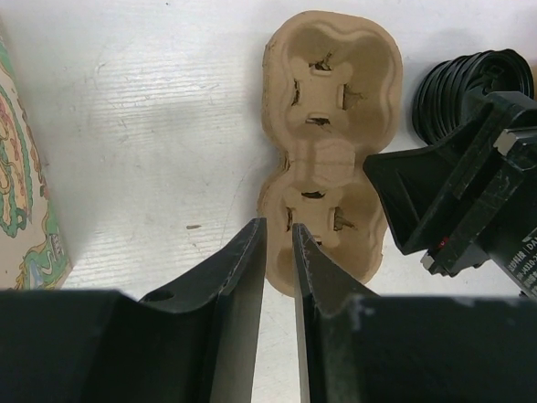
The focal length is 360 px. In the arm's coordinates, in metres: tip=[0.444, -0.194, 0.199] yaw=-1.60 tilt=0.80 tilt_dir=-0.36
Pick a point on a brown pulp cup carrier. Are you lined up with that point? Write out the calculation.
Brown pulp cup carrier: pixel (331, 64)
Spot straight below the gripper: (221, 179)
Gap right in the image ~ 0.087 m
Gap up in the image ~ 0.098 m
Image right, in the arm's axes = (cos(yaw), sin(yaw)) = (cos(-1.60), sin(-1.60)) = (-0.029, -1.000)
Image up, in the arm's axes = (-sin(yaw), cos(yaw)) = (1.000, -0.029)
Move = gap right * image right + gap up * image up = 0.087 * (-0.029, -1.000) + 0.098 * (1.000, -0.029) = (0.095, -0.090) m
New position = tip + move = (0.444, -0.194) + (0.095, -0.090) = (0.539, -0.284) m
Distance to move = sqrt(0.095**2 + (-0.090)**2) = 0.131 m
Lined up (within 0.02 m)? 0.131 >= 0.02, so no
